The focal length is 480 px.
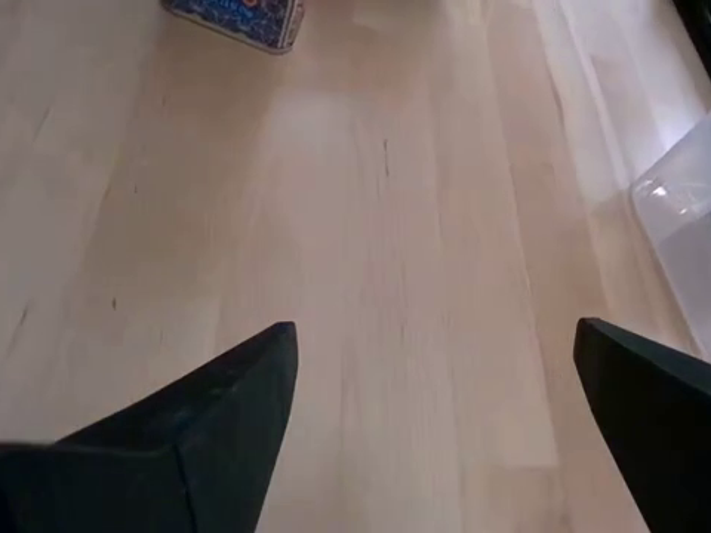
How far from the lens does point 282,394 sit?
9.8cm

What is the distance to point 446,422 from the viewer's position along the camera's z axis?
187mm

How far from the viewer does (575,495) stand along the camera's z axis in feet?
0.62

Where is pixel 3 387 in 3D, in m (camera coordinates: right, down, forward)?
(-0.103, 0.036, 0.149)

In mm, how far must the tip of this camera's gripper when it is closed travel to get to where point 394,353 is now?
86

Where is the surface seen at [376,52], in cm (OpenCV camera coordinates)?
(1.2, -12.0, 27.3)

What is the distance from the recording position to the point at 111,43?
8.55 inches

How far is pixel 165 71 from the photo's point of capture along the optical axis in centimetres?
22.0

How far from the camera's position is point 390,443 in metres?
0.18

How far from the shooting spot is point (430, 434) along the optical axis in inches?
7.20

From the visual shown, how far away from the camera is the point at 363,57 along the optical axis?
0.27 meters

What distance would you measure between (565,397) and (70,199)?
21.4cm

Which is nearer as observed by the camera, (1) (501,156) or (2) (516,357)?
(2) (516,357)

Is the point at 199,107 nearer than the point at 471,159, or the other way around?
the point at 199,107

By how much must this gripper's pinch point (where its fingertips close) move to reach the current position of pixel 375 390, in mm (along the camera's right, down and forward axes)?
(-10, 28, 76)

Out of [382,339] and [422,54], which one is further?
[422,54]

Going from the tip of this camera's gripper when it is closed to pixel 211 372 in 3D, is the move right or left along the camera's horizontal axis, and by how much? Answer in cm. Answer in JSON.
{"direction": "left", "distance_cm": 4.2}

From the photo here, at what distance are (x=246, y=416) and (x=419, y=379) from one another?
11.9 cm

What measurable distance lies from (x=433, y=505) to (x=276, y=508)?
0.06 m

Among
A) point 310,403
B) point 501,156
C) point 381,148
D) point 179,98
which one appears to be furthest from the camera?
point 501,156

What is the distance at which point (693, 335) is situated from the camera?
252mm

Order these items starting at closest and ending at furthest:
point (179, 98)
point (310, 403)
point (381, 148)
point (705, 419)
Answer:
point (705, 419) → point (310, 403) → point (179, 98) → point (381, 148)

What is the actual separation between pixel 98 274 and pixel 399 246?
11.7 cm

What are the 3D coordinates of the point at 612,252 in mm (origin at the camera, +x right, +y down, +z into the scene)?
(144, -8, 262)

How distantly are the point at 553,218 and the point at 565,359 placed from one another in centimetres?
8.1

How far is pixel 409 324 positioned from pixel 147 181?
118 millimetres

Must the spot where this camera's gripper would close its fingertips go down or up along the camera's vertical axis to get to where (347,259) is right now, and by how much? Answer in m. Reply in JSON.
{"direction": "up", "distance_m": 0.022}
